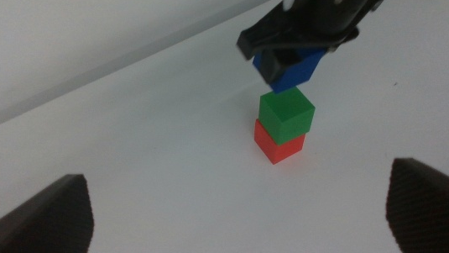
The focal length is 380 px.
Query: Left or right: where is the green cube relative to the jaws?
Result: right
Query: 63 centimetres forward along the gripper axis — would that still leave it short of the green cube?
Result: no
